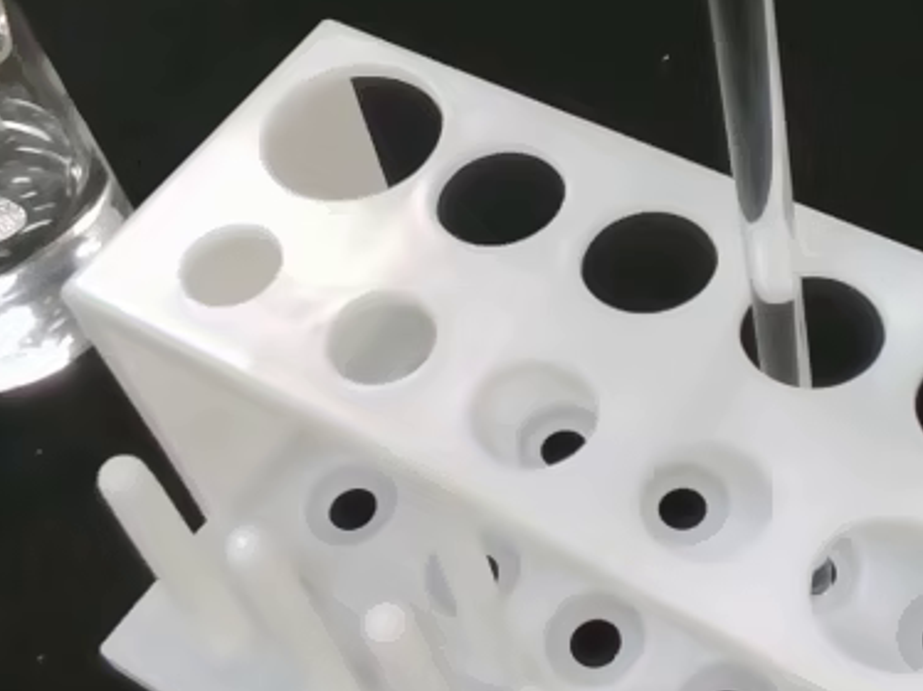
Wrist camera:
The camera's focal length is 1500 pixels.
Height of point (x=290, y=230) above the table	87 mm
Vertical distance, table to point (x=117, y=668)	0 mm
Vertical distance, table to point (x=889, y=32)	0 mm
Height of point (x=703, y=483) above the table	80 mm
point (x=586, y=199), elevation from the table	87 mm
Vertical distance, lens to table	275 mm
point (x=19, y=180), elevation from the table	50 mm
